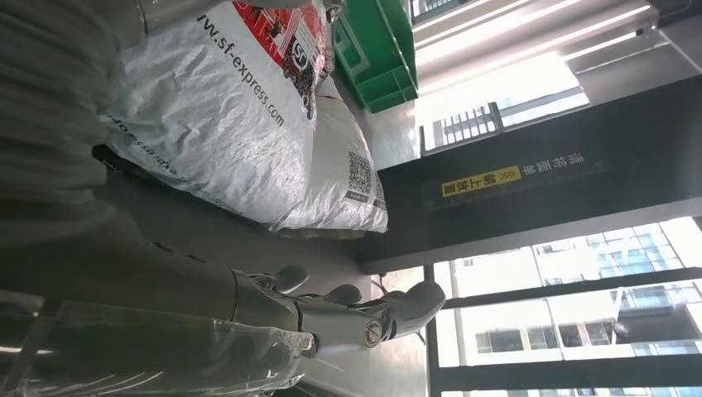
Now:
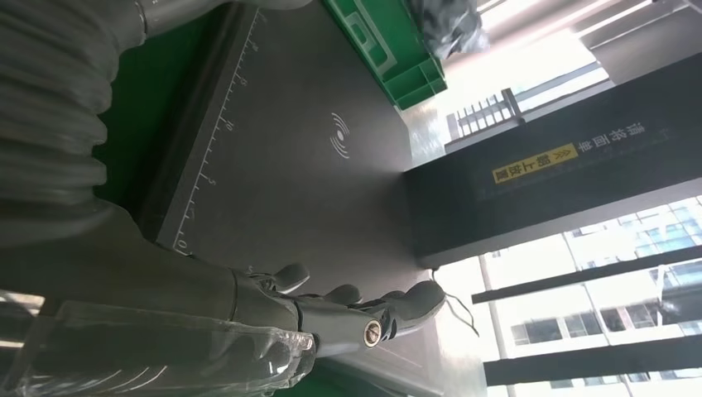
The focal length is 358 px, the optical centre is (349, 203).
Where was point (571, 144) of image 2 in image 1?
[517, 166]
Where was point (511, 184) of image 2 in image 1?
[456, 199]
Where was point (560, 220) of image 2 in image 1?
[496, 239]
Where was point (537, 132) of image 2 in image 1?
[491, 151]
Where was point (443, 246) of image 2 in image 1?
[386, 254]
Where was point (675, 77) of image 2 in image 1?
[617, 112]
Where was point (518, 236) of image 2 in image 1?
[457, 252]
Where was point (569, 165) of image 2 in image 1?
[512, 186]
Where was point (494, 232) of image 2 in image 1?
[435, 245]
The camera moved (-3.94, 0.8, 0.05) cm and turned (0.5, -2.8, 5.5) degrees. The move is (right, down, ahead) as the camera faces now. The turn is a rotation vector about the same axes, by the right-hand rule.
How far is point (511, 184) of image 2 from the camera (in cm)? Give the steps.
In image 1: (456, 199)
Lens distortion: small
Corrected for the turn = (456, 199) rotated by (-0.5, 2.8, -5.5) degrees = (475, 191)
Parallax in x = 475 - 511 = -36 px
Pixels from centre = 475 - 349 = 126 px
Depth = (focal length * move right - pixels from centre * move ahead) / parallax = (358 * (-3.94) - 126 * 0.05) / (-36) = (-1410.52 - 6.3) / (-36) = -1416.82 / (-36) = 39.4 cm
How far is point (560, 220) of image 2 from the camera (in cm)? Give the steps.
In image 1: (496, 239)
Lens distortion: small
Corrected for the turn = (496, 239) rotated by (-0.5, 2.8, -5.5) degrees = (520, 228)
Parallax in x = 520 - 560 = -40 px
Pixels from centre = 520 - 349 = 171 px
Depth = (focal length * move right - pixels from centre * move ahead) / parallax = (358 * (-3.94) - 171 * 0.05) / (-40) = (-1410.52 - 8.55) / (-40) = -1419.07 / (-40) = 35.5 cm
